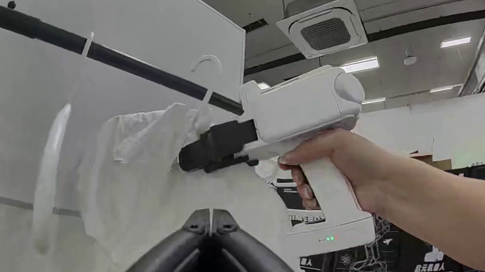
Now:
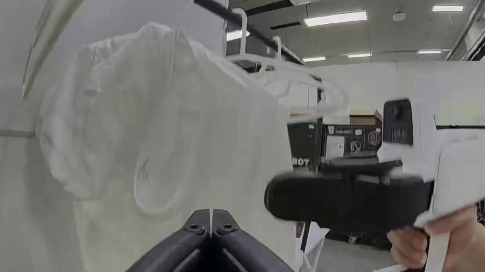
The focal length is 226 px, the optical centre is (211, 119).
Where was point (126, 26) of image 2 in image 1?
[141, 107]
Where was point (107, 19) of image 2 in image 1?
[123, 101]
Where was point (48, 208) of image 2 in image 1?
out of view
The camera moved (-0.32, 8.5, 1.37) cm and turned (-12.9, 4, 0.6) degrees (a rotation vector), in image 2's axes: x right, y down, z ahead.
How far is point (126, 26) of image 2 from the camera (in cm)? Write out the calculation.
In image 1: (141, 107)
Lens distortion: too large to triangulate
Depth ≈ 52.6 cm
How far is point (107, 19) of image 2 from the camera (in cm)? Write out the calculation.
In image 1: (123, 101)
Lens distortion: too large to triangulate
Depth ≈ 49.0 cm
